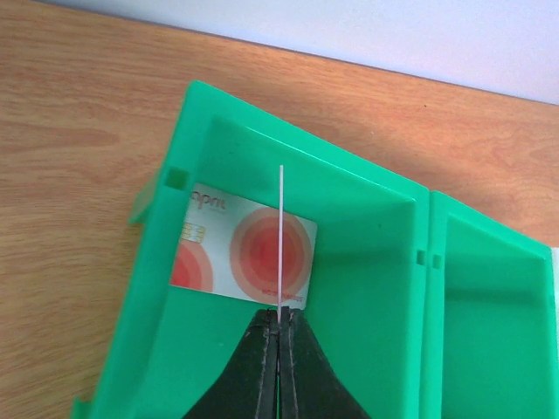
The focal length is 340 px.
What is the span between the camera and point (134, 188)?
174 millimetres

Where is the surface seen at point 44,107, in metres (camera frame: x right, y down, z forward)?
(-0.110, -0.047, 0.160)

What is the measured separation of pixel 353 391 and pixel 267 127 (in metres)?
0.124

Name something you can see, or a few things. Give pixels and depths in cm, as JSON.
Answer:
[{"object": "green plastic bin", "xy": [367, 288], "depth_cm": 16.8}, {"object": "red-circled card", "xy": [253, 253], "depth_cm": 19.1}]

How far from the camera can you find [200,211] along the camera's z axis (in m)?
0.179

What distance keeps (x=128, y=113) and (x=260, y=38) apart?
10.5 cm

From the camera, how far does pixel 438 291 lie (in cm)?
15.3

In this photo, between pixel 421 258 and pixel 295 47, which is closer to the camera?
pixel 421 258

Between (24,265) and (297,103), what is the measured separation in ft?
0.594

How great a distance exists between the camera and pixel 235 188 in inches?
7.17

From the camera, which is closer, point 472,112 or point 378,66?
point 378,66

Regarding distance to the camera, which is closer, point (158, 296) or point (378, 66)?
point (158, 296)

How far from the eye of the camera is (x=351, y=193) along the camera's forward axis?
16.1 centimetres

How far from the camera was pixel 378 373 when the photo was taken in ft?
0.482

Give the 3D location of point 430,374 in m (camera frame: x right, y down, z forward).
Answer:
(0.063, 0.069, 0.140)

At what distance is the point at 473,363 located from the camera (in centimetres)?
22.8

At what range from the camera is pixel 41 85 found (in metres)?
0.162

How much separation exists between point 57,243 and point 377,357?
0.501 feet
